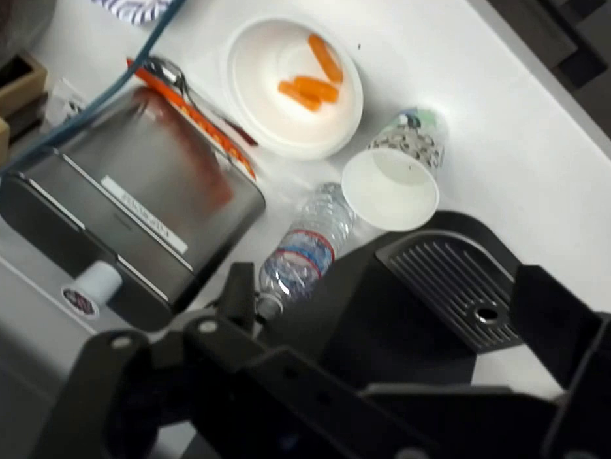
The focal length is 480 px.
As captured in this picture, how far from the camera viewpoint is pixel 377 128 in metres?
0.525

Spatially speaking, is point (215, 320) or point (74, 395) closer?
point (74, 395)

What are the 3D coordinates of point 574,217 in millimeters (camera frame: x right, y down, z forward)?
(266, -12, 483)

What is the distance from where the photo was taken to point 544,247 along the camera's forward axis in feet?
1.689

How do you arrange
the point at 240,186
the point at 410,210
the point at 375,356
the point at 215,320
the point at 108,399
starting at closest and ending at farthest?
the point at 108,399 → the point at 215,320 → the point at 410,210 → the point at 375,356 → the point at 240,186

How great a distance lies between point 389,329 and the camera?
53.2 centimetres

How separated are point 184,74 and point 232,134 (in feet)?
0.310

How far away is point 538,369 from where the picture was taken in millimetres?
625

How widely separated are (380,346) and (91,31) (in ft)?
1.832

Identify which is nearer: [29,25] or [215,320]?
[215,320]

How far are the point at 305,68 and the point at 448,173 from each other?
19.4cm

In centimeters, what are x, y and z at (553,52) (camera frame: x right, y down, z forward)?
(27.6, -19.7, 54.5)

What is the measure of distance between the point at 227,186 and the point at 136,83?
18.8cm

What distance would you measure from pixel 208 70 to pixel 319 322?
1.082ft

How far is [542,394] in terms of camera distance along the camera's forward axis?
650mm

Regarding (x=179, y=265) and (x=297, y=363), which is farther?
(x=179, y=265)

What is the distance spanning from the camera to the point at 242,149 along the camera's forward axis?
62.7cm

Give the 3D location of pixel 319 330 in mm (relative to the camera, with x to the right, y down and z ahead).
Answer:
(14, 105, 498)

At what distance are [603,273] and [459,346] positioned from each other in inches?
7.11

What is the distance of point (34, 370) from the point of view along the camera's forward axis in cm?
81.6

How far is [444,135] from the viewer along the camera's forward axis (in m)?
0.477

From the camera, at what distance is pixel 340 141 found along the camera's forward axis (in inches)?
20.43

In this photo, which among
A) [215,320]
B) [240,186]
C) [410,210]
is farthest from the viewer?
[240,186]
